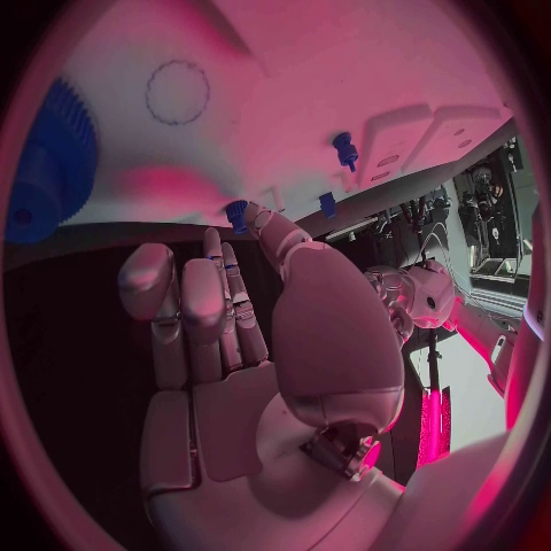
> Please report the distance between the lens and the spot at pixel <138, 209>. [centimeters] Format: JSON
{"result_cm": 8.1}
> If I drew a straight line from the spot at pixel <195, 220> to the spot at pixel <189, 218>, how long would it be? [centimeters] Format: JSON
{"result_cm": 0.9}
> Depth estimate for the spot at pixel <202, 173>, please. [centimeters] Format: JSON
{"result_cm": 8.4}
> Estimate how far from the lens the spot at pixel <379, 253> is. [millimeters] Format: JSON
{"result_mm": 1952}
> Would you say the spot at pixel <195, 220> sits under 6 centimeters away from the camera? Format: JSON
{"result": false}
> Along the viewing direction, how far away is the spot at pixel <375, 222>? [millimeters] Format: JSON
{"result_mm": 1320}
